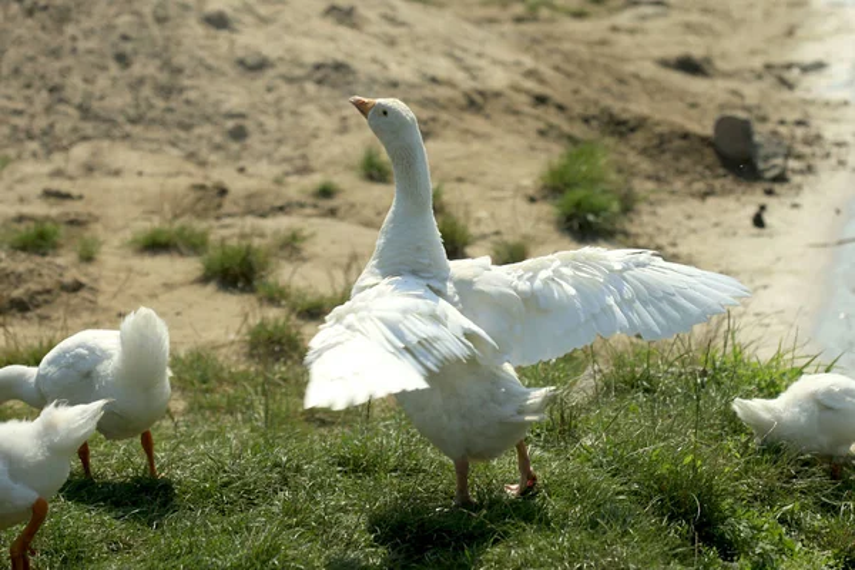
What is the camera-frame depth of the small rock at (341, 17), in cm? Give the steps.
Opposite edges: (323, 11), (359, 23)
Real span across the line of sight ≈ 42.3 cm
Span in the image = √((359 − 323)² + (23 − 11)²) = 38 px
Focal length ≈ 1080 px
Depth = focal length × real span ÷ span in the image = 1080 × 42.3 ÷ 38 = 1202.2 cm
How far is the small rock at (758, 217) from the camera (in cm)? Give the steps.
Opposite edges: (759, 204), (759, 228)
Real span across the line of sight ≈ 21.1 cm
Span in the image = 228 − 204 = 24 px
Depth = focal length × real span ÷ span in the image = 1080 × 21.1 ÷ 24 = 949.5 cm
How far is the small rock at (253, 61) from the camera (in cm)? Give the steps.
Opposite edges: (237, 64), (270, 59)
Real span across the line of sight ≈ 33.5 cm
Span in the image = √((270 − 237)² + (64 − 59)²) = 33 px
Depth = focal length × real span ÷ span in the image = 1080 × 33.5 ÷ 33 = 1096.4 cm
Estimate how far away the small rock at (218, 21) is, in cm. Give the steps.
Opposite edges: (201, 19), (231, 19)
Real span across the line of sight ≈ 30.4 cm
Span in the image = 231 − 201 = 30 px
Depth = focal length × real span ÷ span in the image = 1080 × 30.4 ÷ 30 = 1094.4 cm
